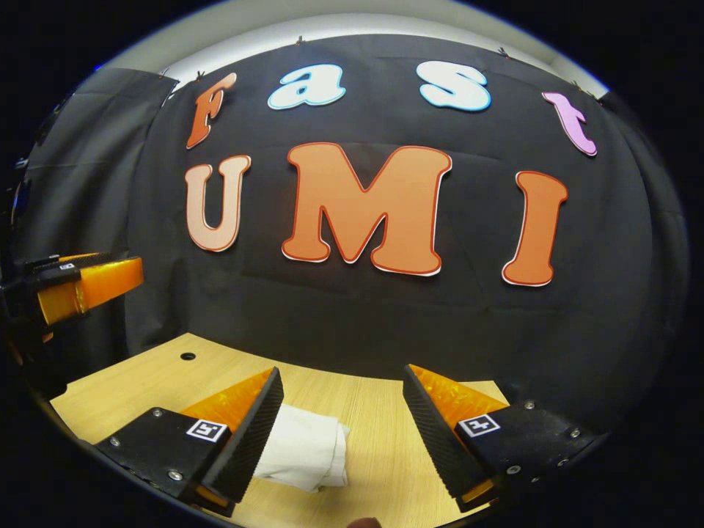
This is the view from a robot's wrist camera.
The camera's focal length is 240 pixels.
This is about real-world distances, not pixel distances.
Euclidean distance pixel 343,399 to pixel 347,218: 467 mm
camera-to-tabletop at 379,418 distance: 416 mm
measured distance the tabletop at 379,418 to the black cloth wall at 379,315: 277 mm
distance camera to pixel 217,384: 465 mm
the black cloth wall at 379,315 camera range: 525 mm
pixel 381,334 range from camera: 539 mm
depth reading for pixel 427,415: 90 mm
